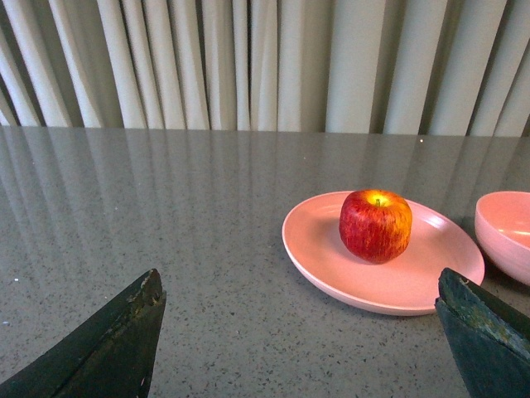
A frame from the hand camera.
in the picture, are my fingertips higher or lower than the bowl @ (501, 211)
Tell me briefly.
The fingertips are lower in the picture.
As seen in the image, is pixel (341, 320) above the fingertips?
No.
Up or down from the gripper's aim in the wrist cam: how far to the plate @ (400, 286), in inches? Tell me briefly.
Jog 6.0 in down.
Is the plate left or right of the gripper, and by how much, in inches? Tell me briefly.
About 4.7 in right, I think.
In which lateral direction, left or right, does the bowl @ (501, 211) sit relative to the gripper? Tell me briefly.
Hmm, right.
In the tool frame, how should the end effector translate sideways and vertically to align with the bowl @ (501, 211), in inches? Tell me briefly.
Go 10.2 in right and 4.9 in down.
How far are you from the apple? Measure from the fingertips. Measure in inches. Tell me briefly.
It measures 8.8 in.
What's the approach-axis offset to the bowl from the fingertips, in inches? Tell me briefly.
9.4 in or so.
